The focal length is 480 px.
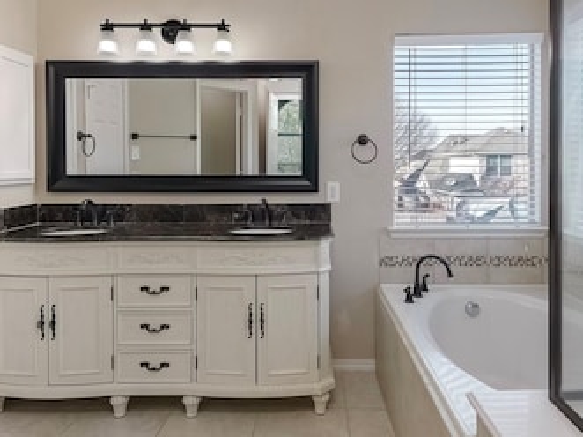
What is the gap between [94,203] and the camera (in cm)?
299

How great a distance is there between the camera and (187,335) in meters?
2.52

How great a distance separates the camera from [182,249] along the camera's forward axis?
8.16 ft

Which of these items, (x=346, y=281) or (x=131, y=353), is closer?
(x=131, y=353)

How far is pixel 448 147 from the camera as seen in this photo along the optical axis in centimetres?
294

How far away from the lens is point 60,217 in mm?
3005

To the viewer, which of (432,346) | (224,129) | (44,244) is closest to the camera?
(432,346)

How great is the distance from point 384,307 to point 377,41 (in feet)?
5.17

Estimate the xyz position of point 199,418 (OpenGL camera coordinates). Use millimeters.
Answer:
(-451, -977, -2539)

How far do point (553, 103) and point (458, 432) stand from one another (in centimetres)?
102

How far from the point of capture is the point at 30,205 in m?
2.94

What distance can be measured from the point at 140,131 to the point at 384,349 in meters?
1.93

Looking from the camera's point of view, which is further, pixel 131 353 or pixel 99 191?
pixel 99 191

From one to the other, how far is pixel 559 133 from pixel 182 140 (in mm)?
2168

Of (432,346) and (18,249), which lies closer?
(432,346)

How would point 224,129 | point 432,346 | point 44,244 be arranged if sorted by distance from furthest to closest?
point 224,129 → point 44,244 → point 432,346

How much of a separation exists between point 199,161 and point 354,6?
135cm

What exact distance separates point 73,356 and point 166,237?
2.43 ft

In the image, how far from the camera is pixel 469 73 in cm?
289

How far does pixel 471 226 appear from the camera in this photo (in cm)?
294

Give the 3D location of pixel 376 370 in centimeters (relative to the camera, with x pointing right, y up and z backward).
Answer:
(51, -89, -298)

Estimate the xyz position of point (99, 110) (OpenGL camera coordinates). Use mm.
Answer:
(-1182, 684, -2940)

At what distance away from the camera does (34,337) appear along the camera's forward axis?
2522mm
